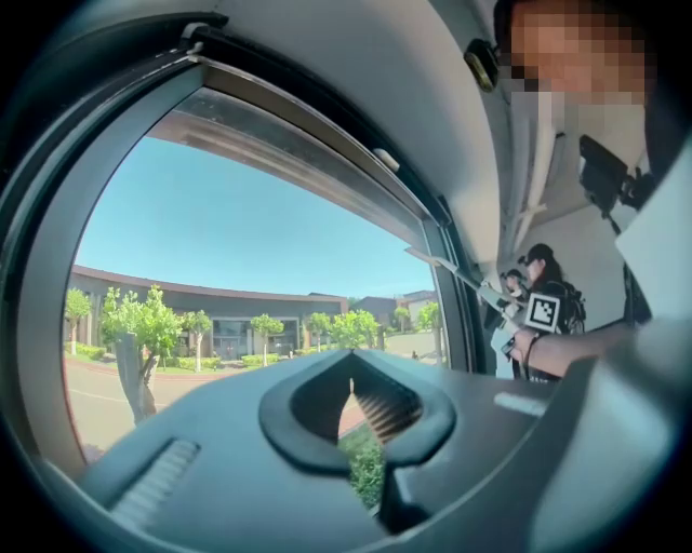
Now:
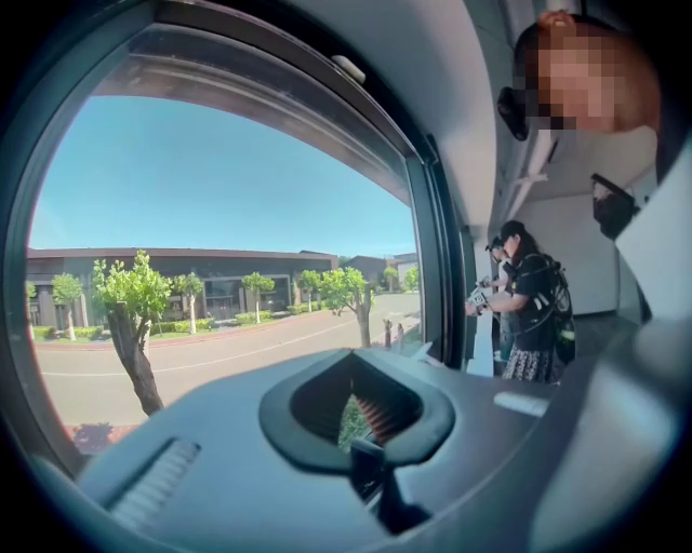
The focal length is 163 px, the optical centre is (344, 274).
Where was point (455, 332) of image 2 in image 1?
[478, 368]
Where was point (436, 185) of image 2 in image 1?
[448, 231]
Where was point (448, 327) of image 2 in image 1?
[472, 364]
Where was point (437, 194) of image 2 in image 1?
[450, 240]
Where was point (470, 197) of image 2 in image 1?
[476, 234]
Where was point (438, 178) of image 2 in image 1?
[449, 225]
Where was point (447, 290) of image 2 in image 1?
[468, 329]
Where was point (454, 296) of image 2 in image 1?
[476, 334]
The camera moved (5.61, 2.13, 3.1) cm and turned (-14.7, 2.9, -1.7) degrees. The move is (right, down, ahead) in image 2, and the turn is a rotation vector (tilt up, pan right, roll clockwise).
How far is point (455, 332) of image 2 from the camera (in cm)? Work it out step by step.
Same point in image 1: (478, 368)
Lens distortion: too large to triangulate
Depth: about 49.1 cm
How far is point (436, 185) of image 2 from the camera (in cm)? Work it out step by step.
Same point in image 1: (448, 231)
Lens distortion: too large to triangulate
Depth: about 48.7 cm
